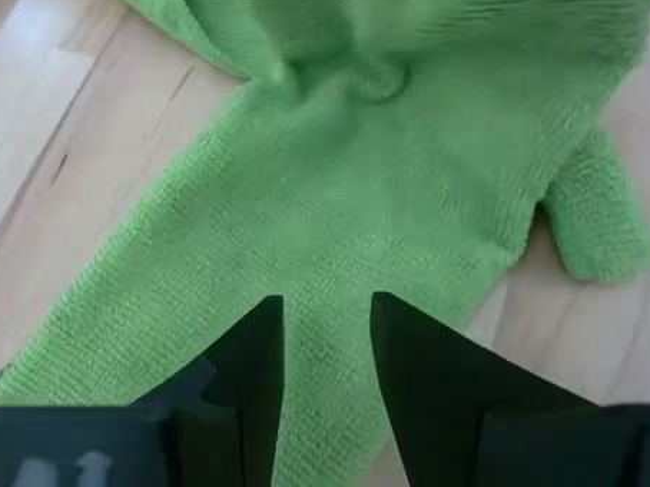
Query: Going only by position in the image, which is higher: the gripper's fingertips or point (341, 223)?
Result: Point (341, 223) is higher in the image.
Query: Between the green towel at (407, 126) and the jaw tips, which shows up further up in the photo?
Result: The green towel at (407, 126) is further up in the photo.
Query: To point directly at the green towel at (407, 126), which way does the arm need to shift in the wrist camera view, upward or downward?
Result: Needs to go up.
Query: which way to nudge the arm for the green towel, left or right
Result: I'd say right.
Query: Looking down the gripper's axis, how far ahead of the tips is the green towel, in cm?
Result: Around 4.3 centimetres to go.
